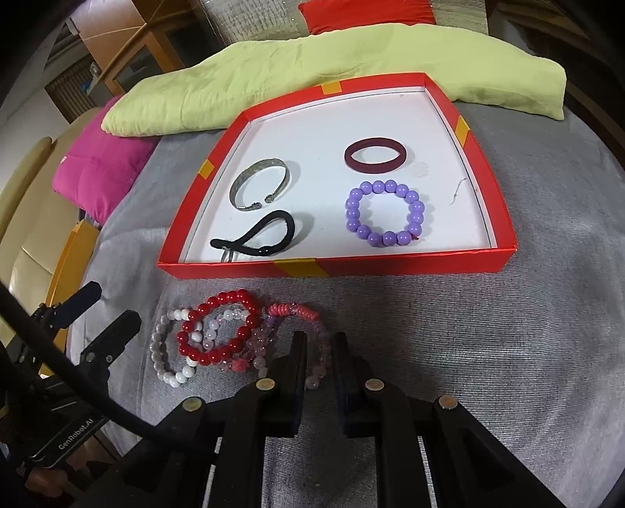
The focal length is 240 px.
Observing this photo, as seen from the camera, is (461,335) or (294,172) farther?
(294,172)

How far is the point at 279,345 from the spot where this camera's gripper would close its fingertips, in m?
0.028

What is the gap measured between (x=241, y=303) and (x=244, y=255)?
41 millimetres

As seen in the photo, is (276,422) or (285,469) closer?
(276,422)

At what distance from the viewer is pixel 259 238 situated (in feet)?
0.597

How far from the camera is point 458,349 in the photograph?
4.31 inches

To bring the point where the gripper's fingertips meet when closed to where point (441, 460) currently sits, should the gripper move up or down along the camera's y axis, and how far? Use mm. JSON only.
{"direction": "down", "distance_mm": 17}

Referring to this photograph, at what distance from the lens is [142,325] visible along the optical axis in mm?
190

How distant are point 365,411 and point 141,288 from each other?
0.260 meters

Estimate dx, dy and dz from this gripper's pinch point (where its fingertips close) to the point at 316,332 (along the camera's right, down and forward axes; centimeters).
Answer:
(-0.1, -0.3, 0.9)

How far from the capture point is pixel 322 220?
0.171 metres

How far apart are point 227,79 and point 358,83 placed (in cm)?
21.5

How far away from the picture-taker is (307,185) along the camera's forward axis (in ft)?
0.630

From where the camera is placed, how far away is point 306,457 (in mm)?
106

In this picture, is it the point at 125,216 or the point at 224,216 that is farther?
the point at 125,216

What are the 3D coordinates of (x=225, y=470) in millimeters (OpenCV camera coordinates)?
(-22, 47, 41)

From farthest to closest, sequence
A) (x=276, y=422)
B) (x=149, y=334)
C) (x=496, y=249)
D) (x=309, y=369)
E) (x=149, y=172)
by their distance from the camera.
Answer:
(x=149, y=172) > (x=149, y=334) > (x=309, y=369) > (x=496, y=249) > (x=276, y=422)

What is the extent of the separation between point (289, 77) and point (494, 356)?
0.384 metres

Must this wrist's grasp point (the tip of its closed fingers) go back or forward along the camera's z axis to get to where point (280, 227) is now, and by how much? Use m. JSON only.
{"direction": "forward", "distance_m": 0.050}

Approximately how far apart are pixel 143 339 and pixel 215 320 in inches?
4.00

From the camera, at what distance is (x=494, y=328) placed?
0.107 meters

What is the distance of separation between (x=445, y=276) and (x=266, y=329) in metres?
0.114

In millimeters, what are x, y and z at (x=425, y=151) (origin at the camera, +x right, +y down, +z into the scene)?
(94, -107, 172)

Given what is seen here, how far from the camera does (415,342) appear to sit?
11.9 cm

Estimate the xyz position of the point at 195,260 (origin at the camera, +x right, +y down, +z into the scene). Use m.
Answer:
(-0.110, -0.014, 0.198)

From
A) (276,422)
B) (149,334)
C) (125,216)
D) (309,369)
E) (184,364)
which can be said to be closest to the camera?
(276,422)

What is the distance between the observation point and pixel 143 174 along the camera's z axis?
0.381 metres
